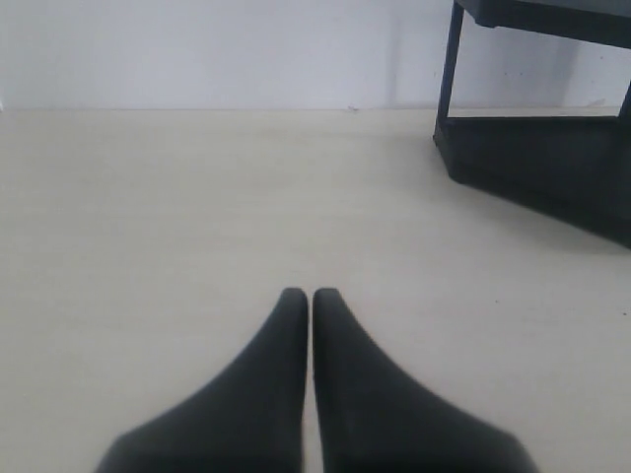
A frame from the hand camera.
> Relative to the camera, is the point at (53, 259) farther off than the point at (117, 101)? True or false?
False.
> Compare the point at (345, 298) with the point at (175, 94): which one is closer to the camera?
The point at (345, 298).
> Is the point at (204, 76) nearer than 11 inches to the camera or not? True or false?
False.
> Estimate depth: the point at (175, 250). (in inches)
16.9 inches.
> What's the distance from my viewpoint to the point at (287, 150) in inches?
23.0 inches.
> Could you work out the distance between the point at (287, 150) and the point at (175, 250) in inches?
8.3 inches.
